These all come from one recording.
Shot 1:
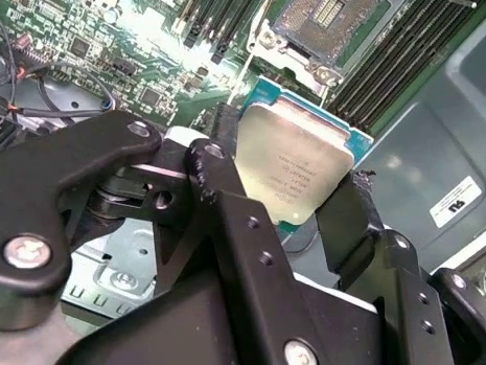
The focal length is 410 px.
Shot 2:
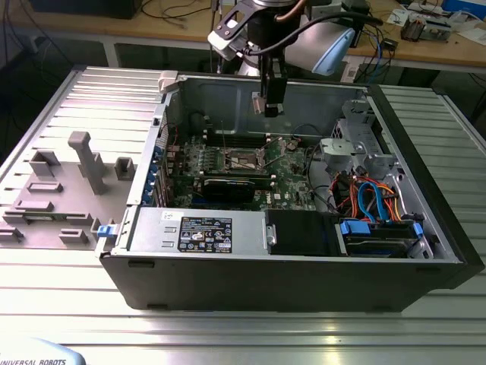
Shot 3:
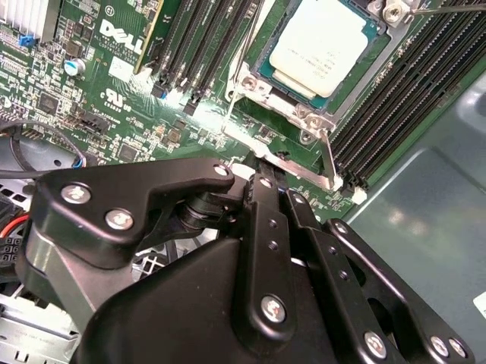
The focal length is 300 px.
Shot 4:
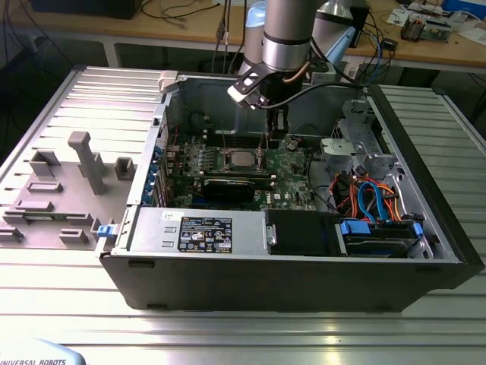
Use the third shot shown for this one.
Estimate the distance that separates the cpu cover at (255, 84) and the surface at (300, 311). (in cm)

Roughly 13.6 cm.

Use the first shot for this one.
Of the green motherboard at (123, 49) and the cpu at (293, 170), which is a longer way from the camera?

The green motherboard is the farther one.

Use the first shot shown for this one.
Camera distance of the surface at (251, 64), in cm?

Around 29.5 cm.

